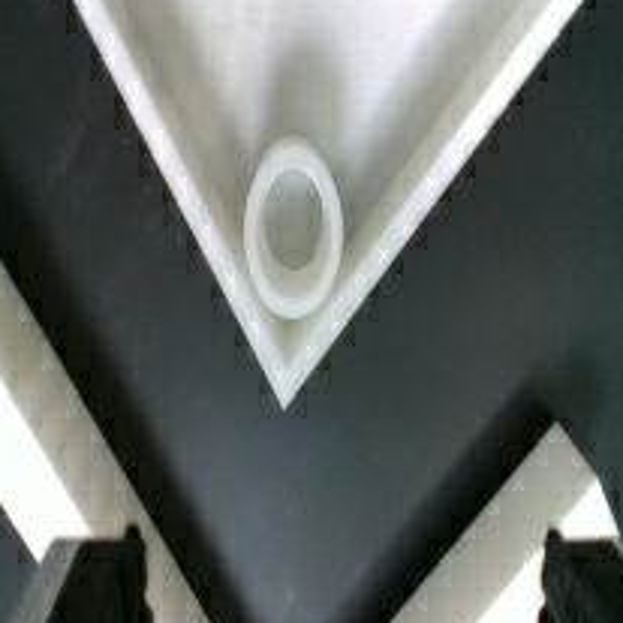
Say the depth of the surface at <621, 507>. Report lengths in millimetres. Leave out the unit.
210

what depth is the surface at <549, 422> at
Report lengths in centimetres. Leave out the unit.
20.2

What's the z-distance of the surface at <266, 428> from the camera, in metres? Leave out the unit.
0.196

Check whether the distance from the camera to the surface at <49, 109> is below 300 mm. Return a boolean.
True

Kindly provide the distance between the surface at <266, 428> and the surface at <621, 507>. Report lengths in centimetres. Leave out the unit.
15.8

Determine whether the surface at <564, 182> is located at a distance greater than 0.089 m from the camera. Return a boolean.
True

